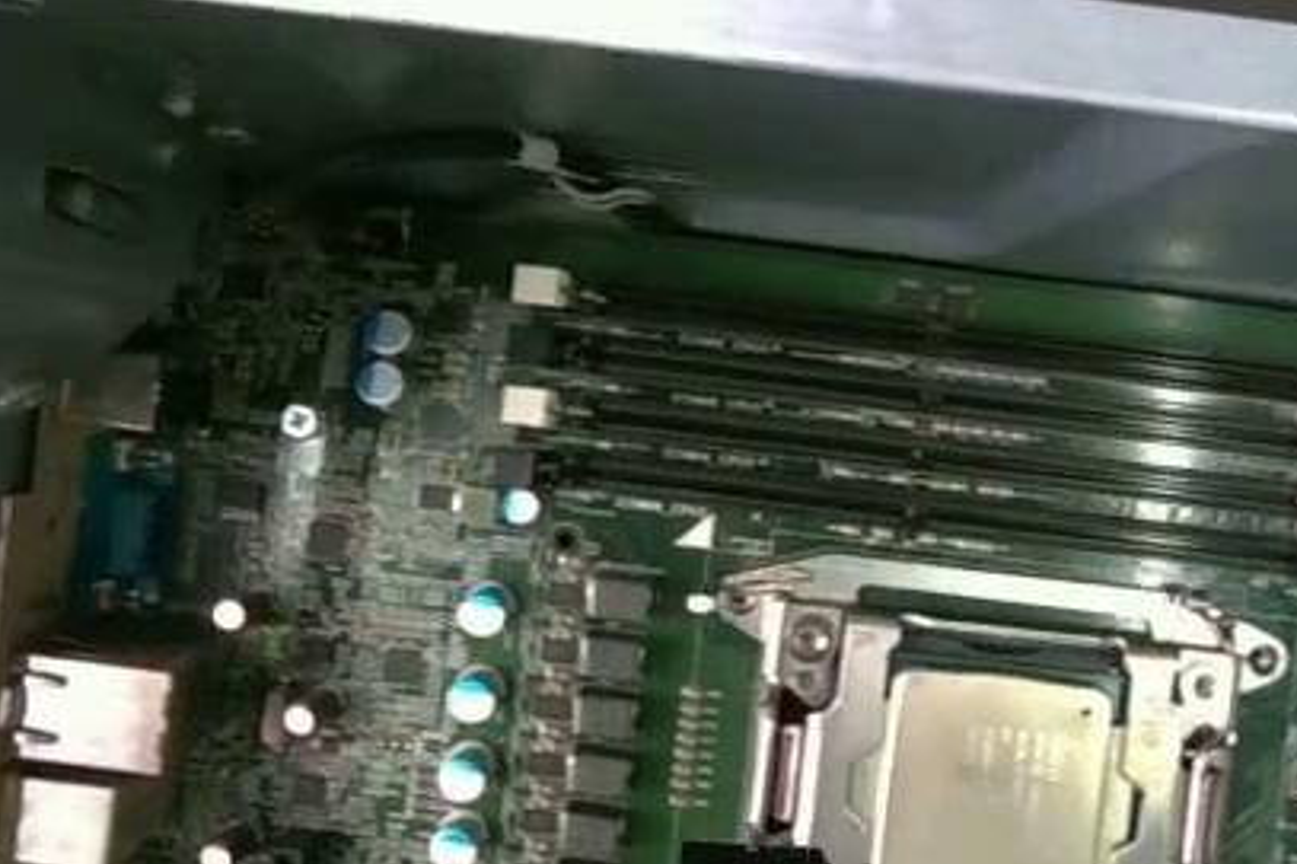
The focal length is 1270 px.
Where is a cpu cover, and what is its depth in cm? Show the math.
Position in the image: (976, 594)
Edges: (745, 759), (1224, 811)
Span in pixels = sqrt((1224 - 745)^2 + (811 - 759)^2) = 482 px
Real span: about 8.4 cm
Depth = focal length * real span / span in pixels = 1270 * 8.4 / 482 = 22.1 cm
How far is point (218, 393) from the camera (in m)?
0.23
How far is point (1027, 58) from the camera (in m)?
0.08
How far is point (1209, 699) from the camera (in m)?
0.22
